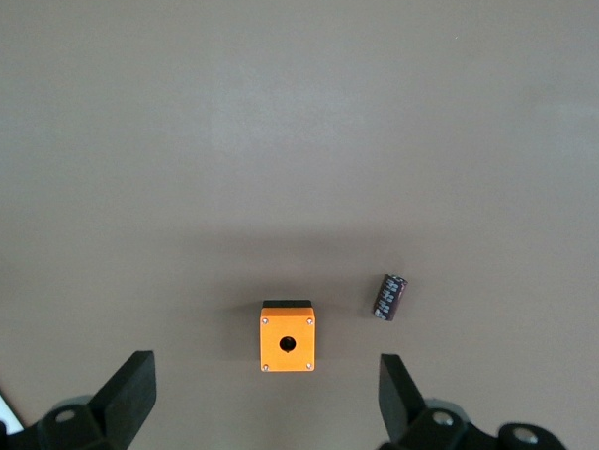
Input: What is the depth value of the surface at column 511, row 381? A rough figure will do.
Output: 23 in.
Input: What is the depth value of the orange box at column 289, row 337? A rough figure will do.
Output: 20 in.
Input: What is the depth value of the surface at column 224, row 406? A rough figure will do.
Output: 23 in.
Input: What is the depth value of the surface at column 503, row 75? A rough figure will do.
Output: 20 in.
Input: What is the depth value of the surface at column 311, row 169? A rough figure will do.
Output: 21 in.
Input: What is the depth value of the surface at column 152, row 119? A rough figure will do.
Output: 20 in.
